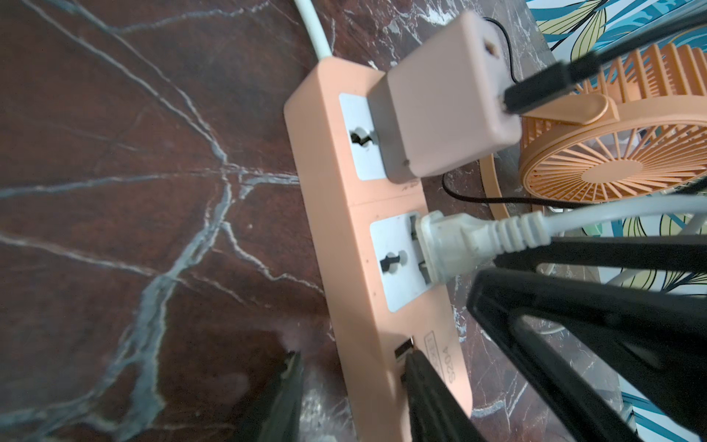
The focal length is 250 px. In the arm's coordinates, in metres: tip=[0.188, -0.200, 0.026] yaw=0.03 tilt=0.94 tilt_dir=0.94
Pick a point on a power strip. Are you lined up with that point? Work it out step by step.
Power strip: pixel (391, 314)
Where the gripper would land if it went straight down: (325, 349)
Gap right in the picture ≈ 0.009 m
Gap up in the picture ≈ 0.016 m
Picture right, in the arm's axes = (cos(yaw), sin(yaw)) = (cos(0.03), sin(0.03)) = (1.000, 0.030)
Picture up, in the arm's axes = (-sin(yaw), cos(yaw)) = (-0.030, 1.000)
Move = gap right × picture right + gap up × picture up = 0.009 × (1.000, 0.030) + 0.016 × (-0.030, 1.000) = (0.009, 0.016) m
Target = tip + move = (0.188, -0.200) + (0.009, 0.016) = (0.197, -0.184) m
Distance to move = √(0.009² + 0.016²) = 0.018 m
Lined up (within 0.02 m)? 0.018 < 0.02, so yes
